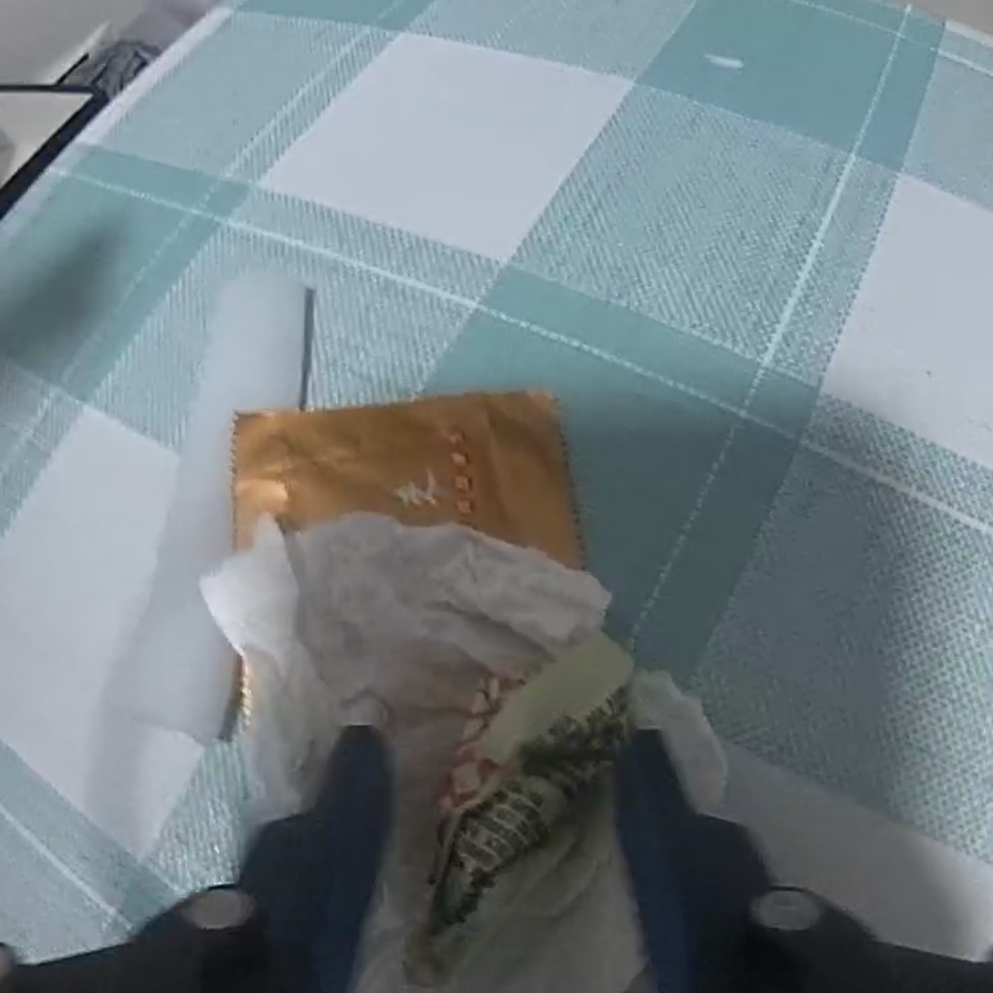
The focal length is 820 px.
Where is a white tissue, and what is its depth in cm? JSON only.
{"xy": [377, 621], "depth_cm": 12.9}
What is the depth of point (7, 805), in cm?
14.0
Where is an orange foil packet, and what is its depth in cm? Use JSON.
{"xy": [481, 465], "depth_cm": 14.5}
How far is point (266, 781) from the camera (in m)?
0.126
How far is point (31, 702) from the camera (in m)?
0.147
